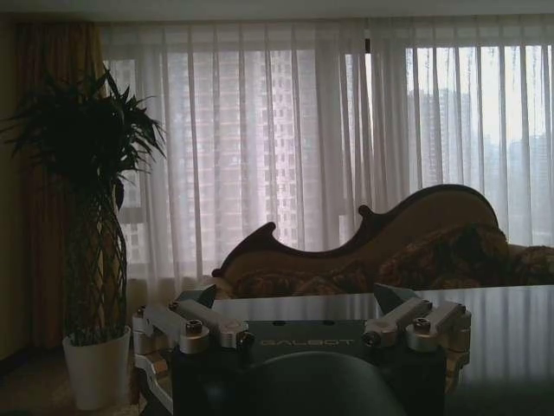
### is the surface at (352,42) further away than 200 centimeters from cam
yes

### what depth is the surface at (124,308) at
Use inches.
Roughly 72.6 inches from the viewpoint.

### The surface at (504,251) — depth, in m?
I'd estimate 1.696 meters.

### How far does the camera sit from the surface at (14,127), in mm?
The camera is 2228 millimeters from the surface at (14,127).

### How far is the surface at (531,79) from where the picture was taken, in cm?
About 260.0 centimeters.

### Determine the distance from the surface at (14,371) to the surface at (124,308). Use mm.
Around 994 millimeters.

